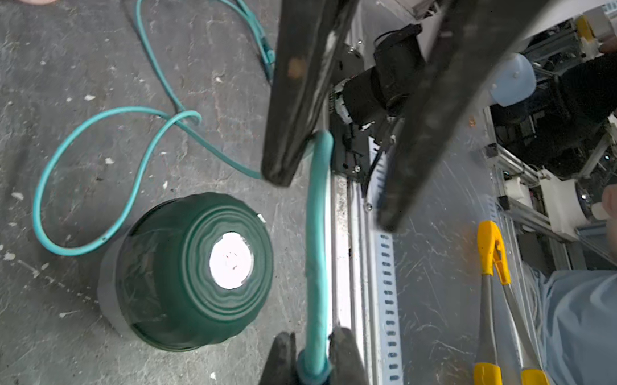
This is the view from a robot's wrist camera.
What's the depth of the green meat grinder at column 193, row 271 in this frame? [millimetres]
Answer: 210 mm.
Which is farther out, the point at column 43, row 24 or the point at column 145, row 315?
Answer: The point at column 43, row 24.
Range to the point at column 531, row 339? [millimetres]
Answer: 709 mm.
the depth at the point at column 49, row 144? [millimetres]
Answer: 274 mm.
From the camera, how far is the point at column 6, row 132? [millimetres]
Answer: 257 mm.
How far into the scene is the point at column 119, row 164, counting from the camera? [millimetres]
Answer: 305 mm.
How far from the camera would you say the point at column 581, row 246 is? [millimetres]
Answer: 1001 mm.
So how far is the point at column 145, row 315 from the green meat grinder at column 193, row 271? [millimetres]
Answer: 37 mm.
